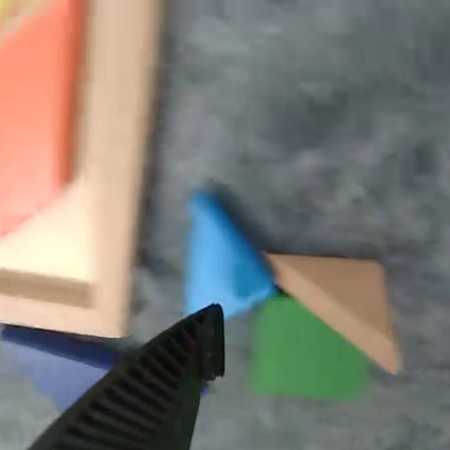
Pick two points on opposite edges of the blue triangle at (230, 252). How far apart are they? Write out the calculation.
Actual size ≈ 3.2 cm
Endpoints: (230, 213), (230, 317)
Apparent size = 317 - 213 = 104 px
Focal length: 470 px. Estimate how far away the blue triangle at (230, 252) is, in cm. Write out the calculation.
Depth = focal length · actual size / apparent size = 470 · 3.2 / 104 = 14.5 cm
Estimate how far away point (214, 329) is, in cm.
11.5
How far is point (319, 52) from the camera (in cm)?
11.9
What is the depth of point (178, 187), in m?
0.136
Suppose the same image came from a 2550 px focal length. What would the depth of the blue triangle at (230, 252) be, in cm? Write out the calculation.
Depth = focal length · actual size / apparent size = 2550 · 3.2 / 104 = 78.5 cm
